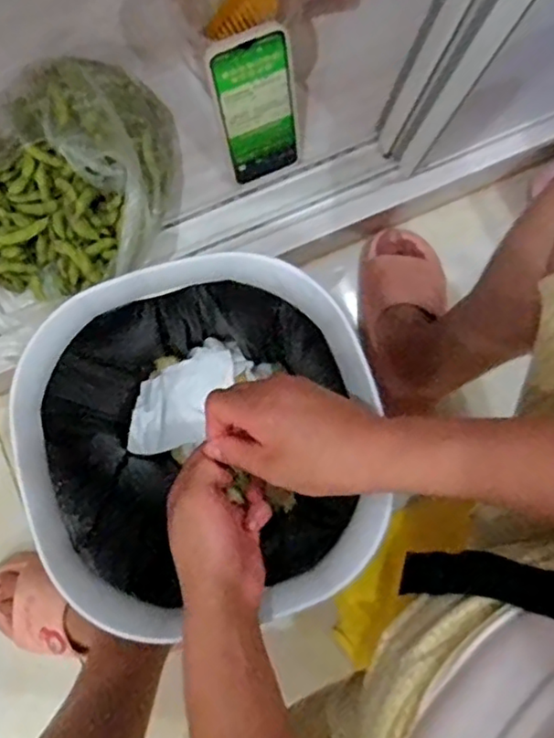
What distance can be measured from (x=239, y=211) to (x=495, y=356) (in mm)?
294

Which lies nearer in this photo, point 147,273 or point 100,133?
point 147,273

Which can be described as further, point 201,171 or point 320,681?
point 320,681

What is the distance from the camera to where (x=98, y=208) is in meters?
0.613

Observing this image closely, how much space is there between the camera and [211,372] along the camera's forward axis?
602mm

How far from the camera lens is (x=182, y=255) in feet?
2.121

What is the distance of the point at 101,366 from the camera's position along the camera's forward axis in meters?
0.559

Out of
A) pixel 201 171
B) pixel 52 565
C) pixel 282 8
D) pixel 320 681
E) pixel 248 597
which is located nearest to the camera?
pixel 248 597

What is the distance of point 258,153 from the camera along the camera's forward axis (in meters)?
0.626

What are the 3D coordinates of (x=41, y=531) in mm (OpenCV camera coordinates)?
(-175, 119, 451)

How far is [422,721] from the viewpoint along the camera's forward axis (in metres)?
0.357

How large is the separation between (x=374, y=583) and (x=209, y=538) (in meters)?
0.383

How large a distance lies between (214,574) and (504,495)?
17.7cm

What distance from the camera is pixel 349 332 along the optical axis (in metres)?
0.474

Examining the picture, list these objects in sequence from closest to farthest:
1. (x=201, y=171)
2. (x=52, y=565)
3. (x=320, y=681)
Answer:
1. (x=52, y=565)
2. (x=201, y=171)
3. (x=320, y=681)

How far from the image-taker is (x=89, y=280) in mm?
610

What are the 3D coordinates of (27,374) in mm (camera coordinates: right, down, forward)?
(-189, 4, 454)

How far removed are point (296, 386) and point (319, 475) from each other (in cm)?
5.7

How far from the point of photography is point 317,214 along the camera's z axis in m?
0.661

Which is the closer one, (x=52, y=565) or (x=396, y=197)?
(x=52, y=565)

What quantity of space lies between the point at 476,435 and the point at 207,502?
6.72 inches

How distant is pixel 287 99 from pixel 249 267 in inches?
8.19

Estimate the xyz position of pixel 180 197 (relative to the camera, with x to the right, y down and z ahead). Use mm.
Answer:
(-106, -187, 655)
